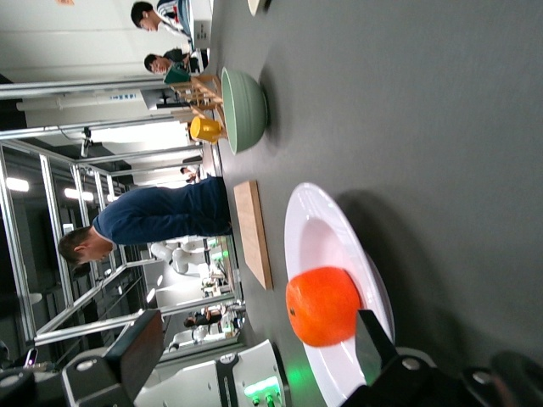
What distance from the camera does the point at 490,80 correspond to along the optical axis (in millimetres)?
135

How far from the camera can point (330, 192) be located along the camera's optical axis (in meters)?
0.320

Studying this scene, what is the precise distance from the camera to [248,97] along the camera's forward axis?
47.3 centimetres

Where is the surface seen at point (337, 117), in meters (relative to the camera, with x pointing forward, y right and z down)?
(0.279, 0.053, -0.074)

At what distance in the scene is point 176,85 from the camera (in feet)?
3.524

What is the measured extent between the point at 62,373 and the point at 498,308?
0.175 meters

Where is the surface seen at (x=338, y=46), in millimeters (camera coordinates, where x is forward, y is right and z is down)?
(256, 50, -124)

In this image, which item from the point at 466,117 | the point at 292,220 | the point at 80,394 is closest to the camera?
the point at 80,394

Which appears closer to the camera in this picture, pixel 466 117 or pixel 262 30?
pixel 466 117

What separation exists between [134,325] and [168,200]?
1.709 metres

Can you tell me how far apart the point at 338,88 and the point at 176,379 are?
75.1cm

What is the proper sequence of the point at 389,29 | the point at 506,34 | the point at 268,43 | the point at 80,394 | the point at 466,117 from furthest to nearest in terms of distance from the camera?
the point at 268,43 → the point at 389,29 → the point at 466,117 → the point at 506,34 → the point at 80,394

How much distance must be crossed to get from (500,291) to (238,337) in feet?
4.742

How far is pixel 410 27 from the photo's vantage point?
17.6cm

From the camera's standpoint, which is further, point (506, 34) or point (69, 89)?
point (69, 89)

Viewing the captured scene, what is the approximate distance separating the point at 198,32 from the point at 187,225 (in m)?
0.962

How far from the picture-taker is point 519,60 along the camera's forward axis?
122mm

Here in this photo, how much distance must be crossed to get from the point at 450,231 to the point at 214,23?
1.003 metres

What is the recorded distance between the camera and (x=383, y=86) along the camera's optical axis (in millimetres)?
208

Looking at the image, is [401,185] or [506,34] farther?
[401,185]

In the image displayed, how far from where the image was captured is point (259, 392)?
736mm

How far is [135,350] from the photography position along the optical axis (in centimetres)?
12.3

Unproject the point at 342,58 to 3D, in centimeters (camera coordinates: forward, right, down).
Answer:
(25.3, 5.2, -11.3)
